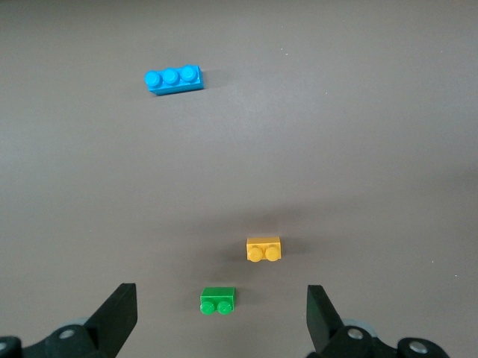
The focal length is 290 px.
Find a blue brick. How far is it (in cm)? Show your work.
Pixel: (184, 78)
Opposite edges: (146, 84), (202, 76)
Span in the image = sqrt((202 - 146)**2 + (84 - 76)**2) = 57 px
Physical span ~ 9.5 cm
Distance from the camera = focal length * physical span / span in the image = 290 * 9.5 / 57 = 48.3 cm
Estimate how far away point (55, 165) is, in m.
0.57
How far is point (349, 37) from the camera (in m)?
0.51
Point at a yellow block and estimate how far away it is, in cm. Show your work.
Pixel: (261, 247)
Opposite edges: (246, 250), (280, 248)
Span in the image = sqrt((280 - 246)**2 + (250 - 248)**2) = 34 px
Physical span ~ 6.2 cm
Distance from the camera = focal length * physical span / span in the image = 290 * 6.2 / 34 = 52.9 cm
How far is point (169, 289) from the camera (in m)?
0.59
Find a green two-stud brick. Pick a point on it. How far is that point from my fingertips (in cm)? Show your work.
Where the fingertips would meet: at (223, 291), depth ~ 16.4 cm
Green two-stud brick: at (216, 298), depth ~ 54.2 cm
Forward = object depth - fingertip depth = 54.2 - 16.4 = 37.8 cm
Right of the fingertips ~ -3.5 cm
Down from the fingertips ~ 15.7 cm
Total distance = sqrt(forward**2 + right**2 + down**2) = sqrt(37.8**2 + (-3.5)**2 + 15.7**2) = 41.1 cm
